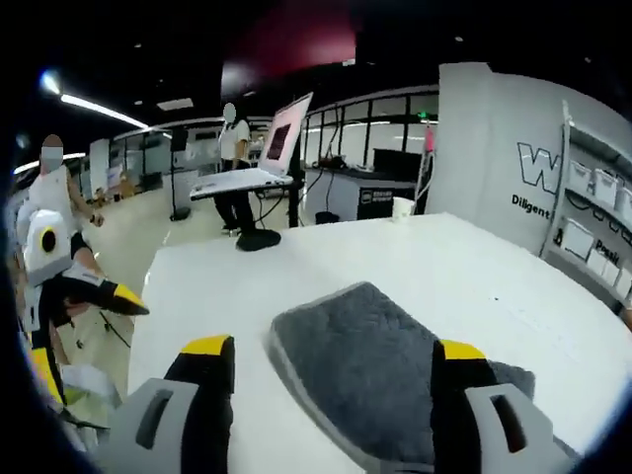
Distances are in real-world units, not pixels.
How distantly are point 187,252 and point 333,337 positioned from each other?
0.378 meters

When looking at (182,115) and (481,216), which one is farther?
(182,115)

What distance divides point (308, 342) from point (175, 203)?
4.066m

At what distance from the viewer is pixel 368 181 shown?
2140 mm

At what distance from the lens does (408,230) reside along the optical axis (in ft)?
2.143

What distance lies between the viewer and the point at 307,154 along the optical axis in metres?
6.383

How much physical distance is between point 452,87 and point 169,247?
3.138 m

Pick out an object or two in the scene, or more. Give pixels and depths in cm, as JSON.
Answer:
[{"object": "screen", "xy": [283, 139], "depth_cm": 55.4}, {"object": "towel", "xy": [355, 360], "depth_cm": 19.0}]

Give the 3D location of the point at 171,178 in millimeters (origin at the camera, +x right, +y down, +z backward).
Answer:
(-2676, -1165, -2716)

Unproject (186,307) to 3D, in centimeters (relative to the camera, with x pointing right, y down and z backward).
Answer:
(-20.9, 9.1, -24.9)

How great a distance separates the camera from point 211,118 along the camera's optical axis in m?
4.971

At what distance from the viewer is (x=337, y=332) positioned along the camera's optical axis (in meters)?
0.225

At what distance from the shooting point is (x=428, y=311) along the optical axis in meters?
0.294

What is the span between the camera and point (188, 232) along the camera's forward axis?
2.513m

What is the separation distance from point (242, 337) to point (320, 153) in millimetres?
6227

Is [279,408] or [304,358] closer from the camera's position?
[279,408]

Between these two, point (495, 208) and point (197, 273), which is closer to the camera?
point (197, 273)

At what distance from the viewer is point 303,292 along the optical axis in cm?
32.2
